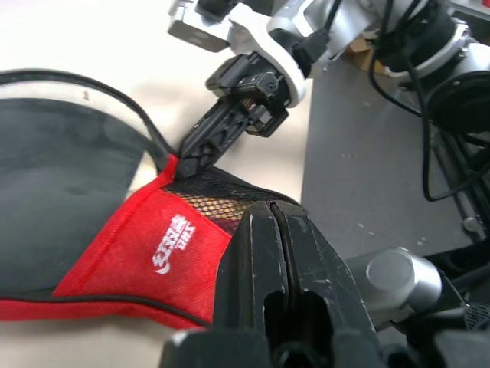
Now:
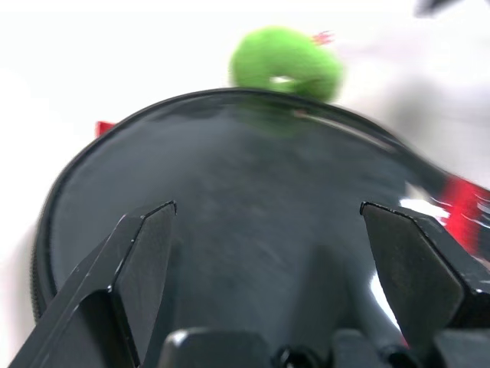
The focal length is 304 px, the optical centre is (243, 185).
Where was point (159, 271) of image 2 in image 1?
on the gripper
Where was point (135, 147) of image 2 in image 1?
out of view
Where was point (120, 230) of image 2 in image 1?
on the gripper
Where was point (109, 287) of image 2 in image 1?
on the gripper
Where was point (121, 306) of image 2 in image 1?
on the gripper
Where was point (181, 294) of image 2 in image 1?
out of view
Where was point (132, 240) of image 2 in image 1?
on the gripper
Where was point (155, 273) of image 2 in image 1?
on the gripper
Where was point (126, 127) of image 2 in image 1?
out of view
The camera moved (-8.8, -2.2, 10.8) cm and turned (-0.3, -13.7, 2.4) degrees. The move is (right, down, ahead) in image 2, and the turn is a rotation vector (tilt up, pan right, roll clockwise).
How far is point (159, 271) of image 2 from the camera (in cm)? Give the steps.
Same point in image 1: it moves with the camera, so can't triangulate
Depth ≈ 8.5 cm
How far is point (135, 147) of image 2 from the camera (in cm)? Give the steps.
Same point in image 1: out of view, so can't triangulate
Depth ≈ 15.2 cm
